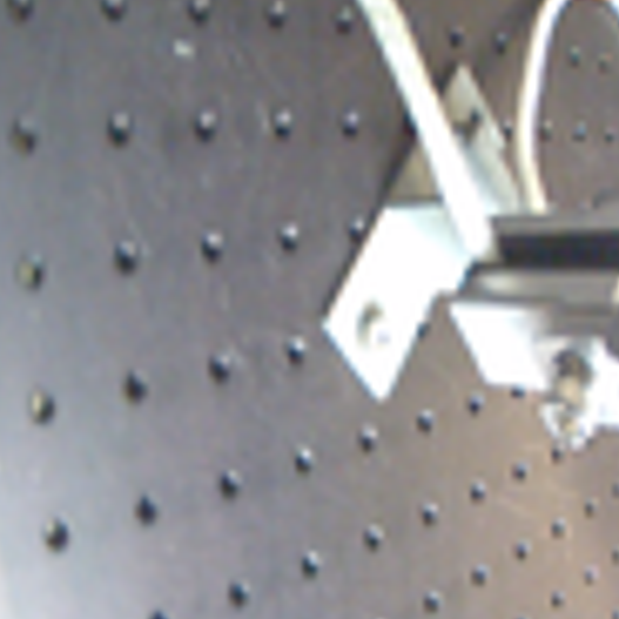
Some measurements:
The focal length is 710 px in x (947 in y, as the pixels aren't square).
1. camera to point column 198, row 346 distance pls
Give it in cm. Just the number.
18.2
2. how far is point column 333, row 77 from point column 380, row 521 in real life
Give it in cm. Just the number.
10.3
3. For point column 158, row 494 and point column 333, row 77, whose distance to the camera is larger?
point column 333, row 77
4. Between point column 70, row 501 and point column 158, row 494, what's the distance (cm)? Just the number.
2.3
5. the depth at point column 70, row 501 (cm)? Just the number.
16.3
